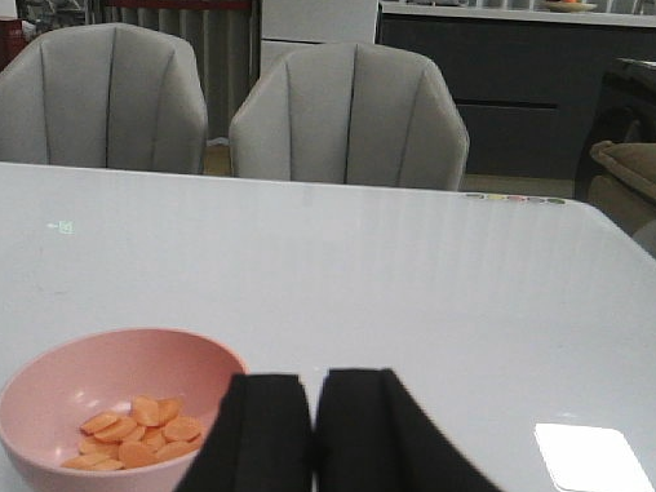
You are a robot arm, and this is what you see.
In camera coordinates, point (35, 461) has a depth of 0.3 metres.
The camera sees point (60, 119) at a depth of 1.3 metres.
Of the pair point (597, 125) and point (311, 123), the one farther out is point (597, 125).
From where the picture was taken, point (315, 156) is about 1.3 metres away.
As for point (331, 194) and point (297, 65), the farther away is point (297, 65).
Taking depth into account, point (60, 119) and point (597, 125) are 1.4 metres apart.
